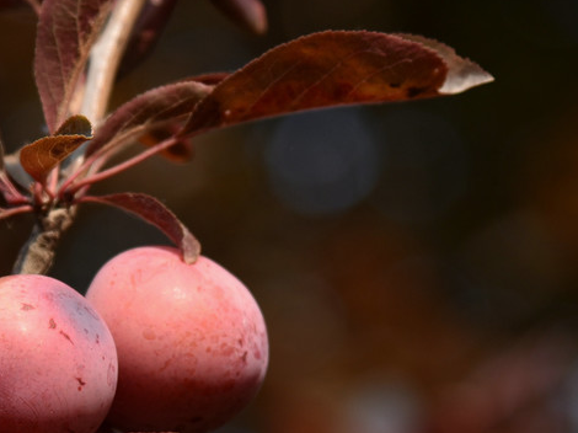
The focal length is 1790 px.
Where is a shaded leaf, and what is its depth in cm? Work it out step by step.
Pixel: (333, 75)
Edge pixels: (192, 115), (475, 64)
Size in the image = √((475 − 192)² + (115 − 64)²) = 288 px
Real size ≈ 4.4 cm
Depth = focal length × real size ÷ size in the image = 1790 × 4.4 ÷ 288 = 27.3 cm
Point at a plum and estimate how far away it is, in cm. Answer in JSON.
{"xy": [9, 372], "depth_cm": 24.9}
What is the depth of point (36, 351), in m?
0.251
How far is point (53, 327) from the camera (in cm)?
25.4
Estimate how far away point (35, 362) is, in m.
0.250
